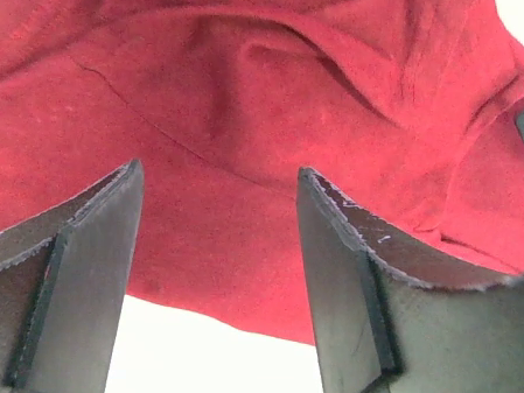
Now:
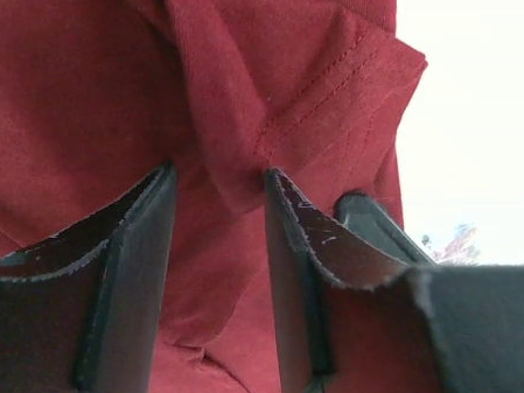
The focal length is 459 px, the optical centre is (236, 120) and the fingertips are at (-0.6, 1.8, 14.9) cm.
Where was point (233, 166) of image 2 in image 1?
[393, 103]
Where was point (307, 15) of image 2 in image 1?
out of view
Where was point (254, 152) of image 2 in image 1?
[402, 88]
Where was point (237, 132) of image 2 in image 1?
[384, 82]
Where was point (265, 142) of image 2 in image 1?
[406, 79]
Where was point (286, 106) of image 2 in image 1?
[407, 53]
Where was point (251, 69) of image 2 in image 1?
[371, 45]
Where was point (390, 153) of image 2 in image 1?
[512, 42]
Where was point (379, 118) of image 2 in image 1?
[476, 26]
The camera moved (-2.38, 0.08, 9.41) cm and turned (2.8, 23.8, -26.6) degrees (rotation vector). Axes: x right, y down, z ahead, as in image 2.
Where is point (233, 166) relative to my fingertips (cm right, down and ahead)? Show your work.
Match in image 1: (393, 103)
Lens distortion: small
Corrected for the turn = (393, 103) rotated by (-2.8, -23.8, 26.6) degrees = (190, 151)
Parallax in x = 190 - 233 = -43 px
Pixels from centre = 190 - 236 = -46 px
Depth = (focal length * move right - pixels from centre * move ahead) / parallax = (459 * (-2.38) - (-46) * 9.41) / (-43) = (-1092.42 - (-432.86)) / (-43) = -659.56 / (-43) = 15.3 cm
Right of the camera = (x - centre x) * depth / focal length = (233 - 236) * 15.3 / 459 = -0.1 cm
Down from the camera = (y - centre y) * depth / focal length = (166 - 120) * 15.3 / 459 = 1.5 cm
From the fingertips = (right, down, depth) - fingertips = (-0.1, 1.5, 15.3) - (-0.6, 1.8, 14.9) = (0.5, -0.3, 0.4) cm
Between the fingers? yes
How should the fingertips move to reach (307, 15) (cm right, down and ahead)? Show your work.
Match in image 1: out of view, so can't triangulate
Depth ≈ 13.3 cm
Right of the camera = (x - centre x) * depth / focal length = (307 - 236) * 13.3 / 459 = 2.1 cm
Down from the camera = (y - centre y) * depth / focal length = (15 - 120) * 13.3 / 459 = -3.0 cm
From the fingertips = (right, down, depth) - fingertips = (2.1, -3.0, 13.3) - (-0.6, 1.8, 14.9) = (2.7, -4.8, -1.6) cm
Between the fingers? no
